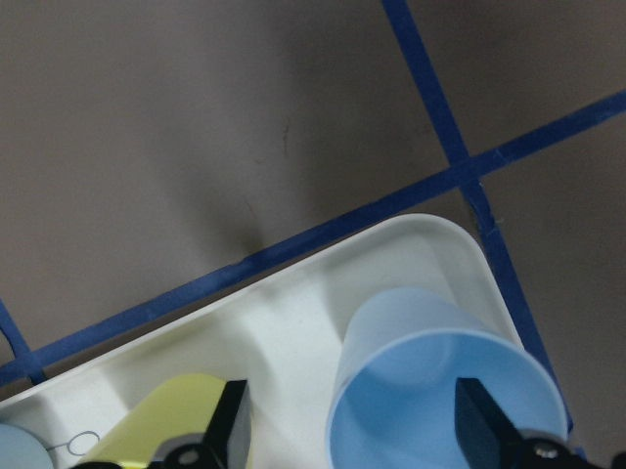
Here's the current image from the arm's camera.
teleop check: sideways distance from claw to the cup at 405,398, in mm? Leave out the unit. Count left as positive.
-31
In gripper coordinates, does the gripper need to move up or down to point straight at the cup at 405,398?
down
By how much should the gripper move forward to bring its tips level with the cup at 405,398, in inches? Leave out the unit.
2.3
